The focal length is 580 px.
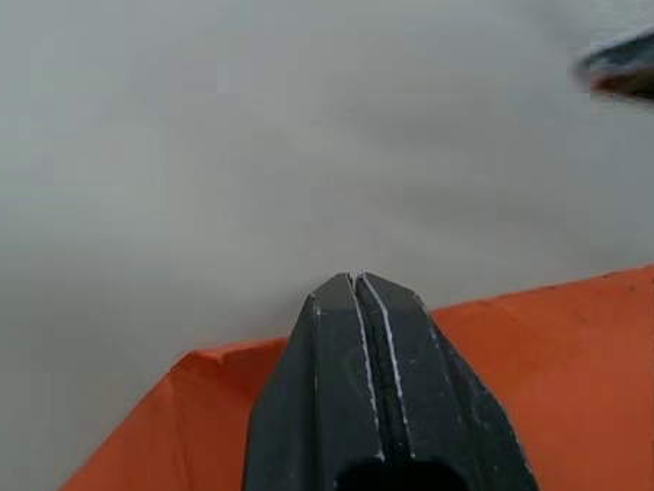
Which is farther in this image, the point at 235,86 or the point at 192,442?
the point at 235,86

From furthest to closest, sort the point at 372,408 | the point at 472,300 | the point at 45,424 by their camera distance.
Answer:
the point at 472,300 > the point at 45,424 > the point at 372,408

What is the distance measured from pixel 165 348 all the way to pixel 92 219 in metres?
0.028

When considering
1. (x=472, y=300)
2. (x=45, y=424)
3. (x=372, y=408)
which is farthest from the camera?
(x=472, y=300)

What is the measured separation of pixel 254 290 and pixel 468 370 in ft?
0.142

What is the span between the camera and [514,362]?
9.6cm

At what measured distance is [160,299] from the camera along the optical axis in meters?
0.095

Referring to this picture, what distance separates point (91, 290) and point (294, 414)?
49 mm

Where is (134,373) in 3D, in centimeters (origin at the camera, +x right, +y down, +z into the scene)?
(-3.0, 2.0, 8.8)

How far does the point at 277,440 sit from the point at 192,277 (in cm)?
4.5

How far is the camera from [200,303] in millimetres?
97

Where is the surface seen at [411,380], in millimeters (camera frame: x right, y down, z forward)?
(9, 15, 63)

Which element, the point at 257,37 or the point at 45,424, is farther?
the point at 257,37

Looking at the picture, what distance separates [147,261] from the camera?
9.9 centimetres

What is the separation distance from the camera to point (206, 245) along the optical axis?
10.3 cm

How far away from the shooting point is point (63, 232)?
98 millimetres

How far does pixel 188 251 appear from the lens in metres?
0.101

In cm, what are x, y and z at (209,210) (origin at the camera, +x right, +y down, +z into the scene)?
(-2.2, -0.7, 10.7)

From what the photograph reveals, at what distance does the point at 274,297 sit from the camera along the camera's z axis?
101mm

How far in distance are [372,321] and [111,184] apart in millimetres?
60

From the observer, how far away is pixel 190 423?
0.084m

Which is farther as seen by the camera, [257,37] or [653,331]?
[257,37]

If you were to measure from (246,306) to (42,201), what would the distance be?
4.2 centimetres
